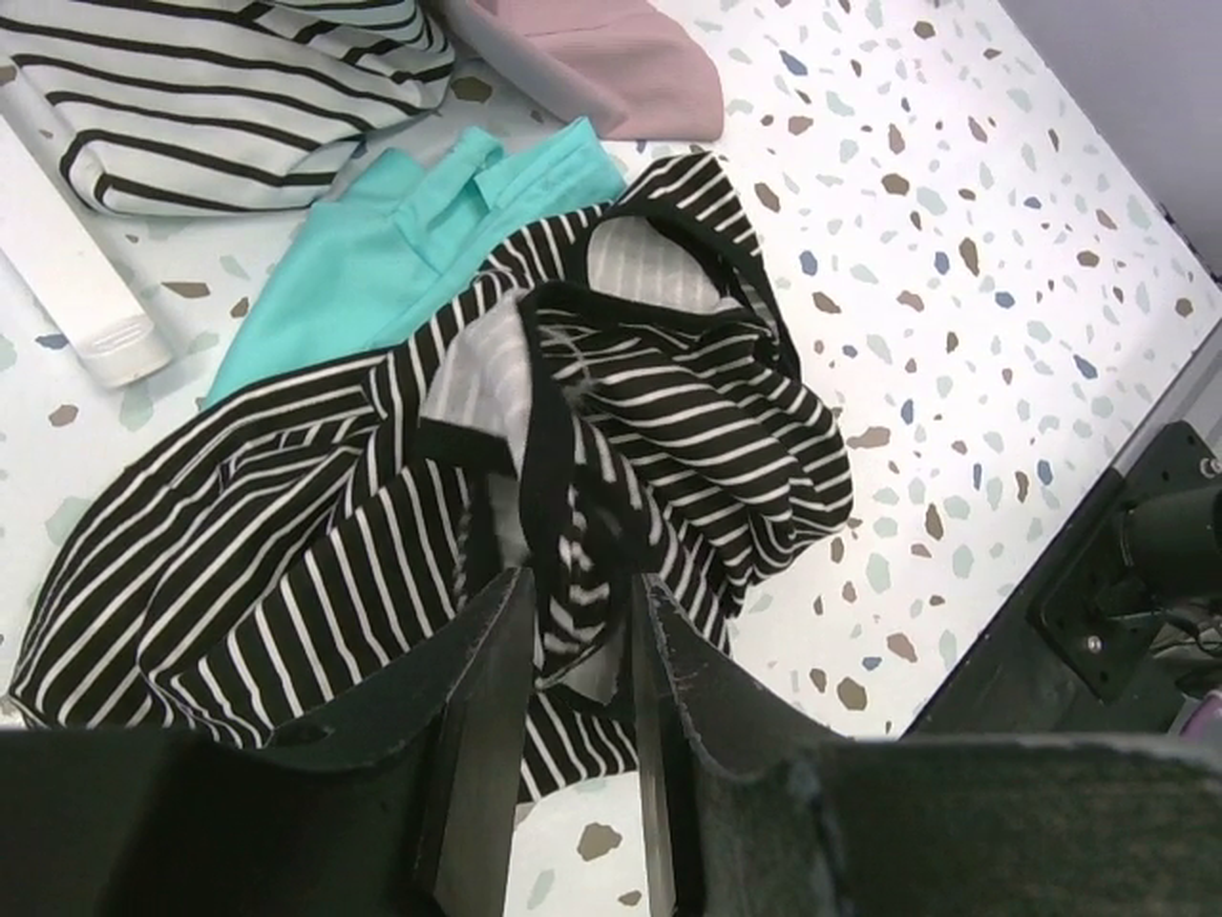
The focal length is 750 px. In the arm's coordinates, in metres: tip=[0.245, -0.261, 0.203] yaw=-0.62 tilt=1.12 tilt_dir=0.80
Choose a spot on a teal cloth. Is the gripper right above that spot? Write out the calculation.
Teal cloth: at (379, 256)
Spot straight below the gripper: (469, 628)
Gap right in the image ≈ -0.051 m
Gap up in the image ≈ 0.161 m
Image right, in the arm's axes = (cos(yaw), sin(yaw)) = (cos(-0.62), sin(-0.62)) = (0.814, -0.581)
Image up, in the arm's axes = (-sin(yaw), cos(yaw)) = (0.581, 0.814)
Move = gap right · image right + gap up · image up = -0.051 · (0.814, -0.581) + 0.161 · (0.581, 0.814) = (0.052, 0.161) m
New position = tip + move = (0.245, -0.261) + (0.052, 0.161) = (0.297, -0.100) m
Distance to move = √(0.052² + 0.161²) = 0.169 m
Lined up (within 0.02 m)? 0.169 ≥ 0.02, so no
